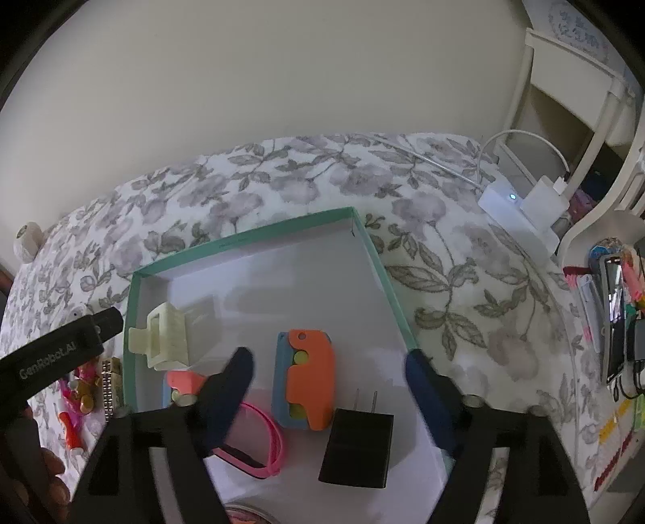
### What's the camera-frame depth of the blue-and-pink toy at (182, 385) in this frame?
It's 15.3 cm away.

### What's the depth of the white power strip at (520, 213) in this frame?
It's 21.5 cm away.

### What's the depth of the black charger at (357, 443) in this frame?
It's 12.8 cm away.

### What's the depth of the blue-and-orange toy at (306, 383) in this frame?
It's 15.4 cm away.

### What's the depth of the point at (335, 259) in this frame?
It's 22.5 cm away.

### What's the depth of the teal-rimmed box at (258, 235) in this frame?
It's 21.6 cm away.

